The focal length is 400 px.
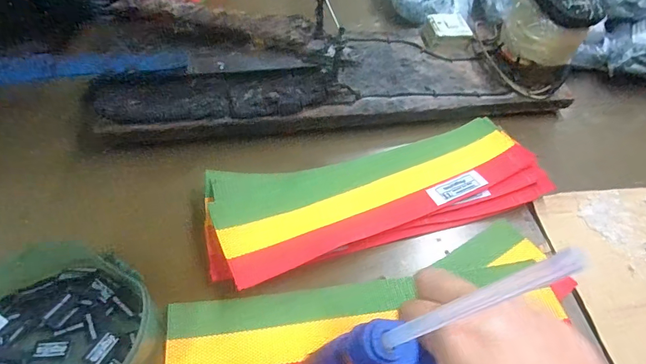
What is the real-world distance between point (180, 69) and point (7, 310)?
0.808 ft

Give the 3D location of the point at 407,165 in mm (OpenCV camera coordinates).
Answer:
(84, -16, 397)

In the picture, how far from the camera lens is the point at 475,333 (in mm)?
186

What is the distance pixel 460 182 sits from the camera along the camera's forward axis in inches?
14.78

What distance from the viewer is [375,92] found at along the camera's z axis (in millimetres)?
438

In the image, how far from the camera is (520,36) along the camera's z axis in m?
0.431

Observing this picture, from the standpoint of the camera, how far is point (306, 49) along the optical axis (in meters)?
0.404

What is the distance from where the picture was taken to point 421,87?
0.445 metres

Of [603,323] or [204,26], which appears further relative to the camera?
[204,26]

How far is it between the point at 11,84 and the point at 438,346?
43.3 centimetres

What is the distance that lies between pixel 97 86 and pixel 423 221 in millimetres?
333

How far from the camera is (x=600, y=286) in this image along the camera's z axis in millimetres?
340

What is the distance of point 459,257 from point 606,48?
1.226 feet

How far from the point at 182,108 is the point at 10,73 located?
0.564 ft

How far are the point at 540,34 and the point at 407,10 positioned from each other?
0.209 m

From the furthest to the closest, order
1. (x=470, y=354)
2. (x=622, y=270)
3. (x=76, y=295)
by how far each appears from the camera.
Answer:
(x=622, y=270) → (x=76, y=295) → (x=470, y=354)

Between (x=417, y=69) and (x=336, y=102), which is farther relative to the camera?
(x=417, y=69)

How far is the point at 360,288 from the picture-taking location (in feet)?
1.045

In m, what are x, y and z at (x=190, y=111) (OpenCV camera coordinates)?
(-0.131, -0.070, 0.394)

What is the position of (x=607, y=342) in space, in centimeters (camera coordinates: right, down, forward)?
(22.2, 12.4, 31.0)

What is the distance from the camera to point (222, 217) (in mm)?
333

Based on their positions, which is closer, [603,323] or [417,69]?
[603,323]

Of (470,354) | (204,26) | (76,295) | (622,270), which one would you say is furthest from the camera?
(204,26)
